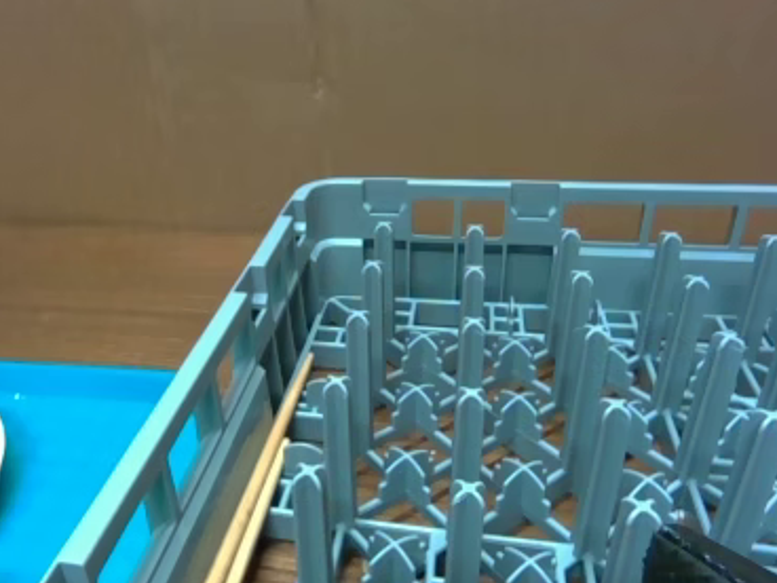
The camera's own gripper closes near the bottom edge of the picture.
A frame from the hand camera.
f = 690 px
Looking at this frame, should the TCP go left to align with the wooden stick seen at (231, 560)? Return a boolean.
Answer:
true
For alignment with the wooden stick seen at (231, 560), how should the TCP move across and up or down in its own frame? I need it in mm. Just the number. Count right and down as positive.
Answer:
(-35, 142)
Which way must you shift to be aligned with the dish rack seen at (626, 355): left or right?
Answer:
right
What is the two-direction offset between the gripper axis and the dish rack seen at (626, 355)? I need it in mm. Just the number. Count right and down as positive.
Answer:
(192, 132)
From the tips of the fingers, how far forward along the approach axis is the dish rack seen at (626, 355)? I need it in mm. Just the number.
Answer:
303
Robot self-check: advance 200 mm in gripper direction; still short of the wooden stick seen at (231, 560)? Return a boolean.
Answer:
false
